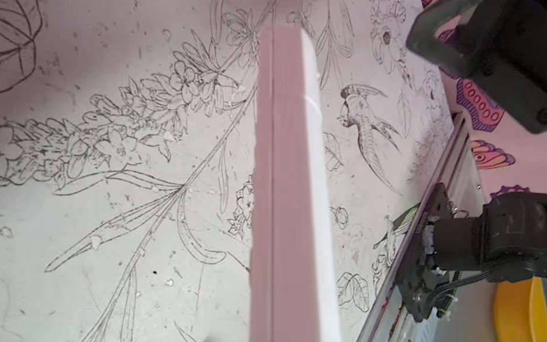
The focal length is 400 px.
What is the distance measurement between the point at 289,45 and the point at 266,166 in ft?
0.139

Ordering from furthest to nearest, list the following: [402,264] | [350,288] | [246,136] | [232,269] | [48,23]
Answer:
[402,264] → [350,288] → [246,136] → [232,269] → [48,23]

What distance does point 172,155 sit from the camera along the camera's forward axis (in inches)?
9.45

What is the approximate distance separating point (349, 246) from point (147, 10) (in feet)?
0.805

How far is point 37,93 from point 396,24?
45.3 cm

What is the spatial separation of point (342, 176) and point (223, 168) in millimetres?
148

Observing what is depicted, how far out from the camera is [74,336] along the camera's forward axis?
0.187 metres

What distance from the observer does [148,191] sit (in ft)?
0.738

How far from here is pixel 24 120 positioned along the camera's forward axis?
0.186 metres

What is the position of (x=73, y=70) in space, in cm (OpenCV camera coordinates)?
(-9.6, -4.5, 20.5)

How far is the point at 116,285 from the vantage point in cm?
20.5

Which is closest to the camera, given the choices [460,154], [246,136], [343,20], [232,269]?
[232,269]

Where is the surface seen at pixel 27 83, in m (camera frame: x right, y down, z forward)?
(-0.108, -0.036, 0.189)

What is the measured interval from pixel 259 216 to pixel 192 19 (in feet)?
0.694

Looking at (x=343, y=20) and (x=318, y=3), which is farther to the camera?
(x=343, y=20)

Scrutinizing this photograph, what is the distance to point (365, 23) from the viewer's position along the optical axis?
45.3cm

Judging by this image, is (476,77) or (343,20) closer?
(476,77)

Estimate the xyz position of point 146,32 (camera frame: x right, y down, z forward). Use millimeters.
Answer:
(-71, -73, 238)

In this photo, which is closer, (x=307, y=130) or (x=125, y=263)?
(x=307, y=130)

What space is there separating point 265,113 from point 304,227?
3.3 cm

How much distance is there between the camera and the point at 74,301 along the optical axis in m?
0.190

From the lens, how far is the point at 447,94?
0.711 m

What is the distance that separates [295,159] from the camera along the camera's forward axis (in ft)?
0.298
